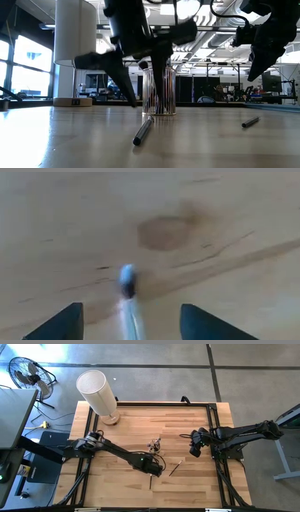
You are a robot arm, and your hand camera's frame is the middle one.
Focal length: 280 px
Determine, in the wrist camera frame, whether the TCP must shift up or down to point straight at the slim brush at (131, 327). Answer in a sentence. Answer: Shift down, then it points at the slim brush at (131, 327).
Along the line the hand is pointing, how far ahead of the fingertips does the slim brush at (131, 327) lie in centimetres? Tell me briefly. Answer: 2.4 centimeters forward.
